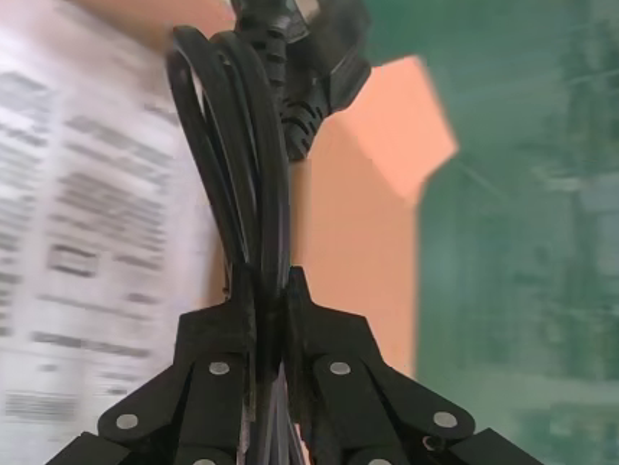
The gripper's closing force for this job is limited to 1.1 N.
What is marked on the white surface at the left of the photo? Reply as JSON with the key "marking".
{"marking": "blurry lines of dark print"}

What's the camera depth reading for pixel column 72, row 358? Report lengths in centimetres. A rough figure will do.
Its depth is about 22 centimeters.

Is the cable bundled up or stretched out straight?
The cable is bundled up in loops.

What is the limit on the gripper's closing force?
The closing force is limited to 1.1 N.

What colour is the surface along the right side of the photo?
Green

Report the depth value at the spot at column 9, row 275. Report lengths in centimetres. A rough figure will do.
Maybe 20 centimeters.

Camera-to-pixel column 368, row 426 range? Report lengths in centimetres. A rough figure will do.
I'd estimate 10 centimeters.

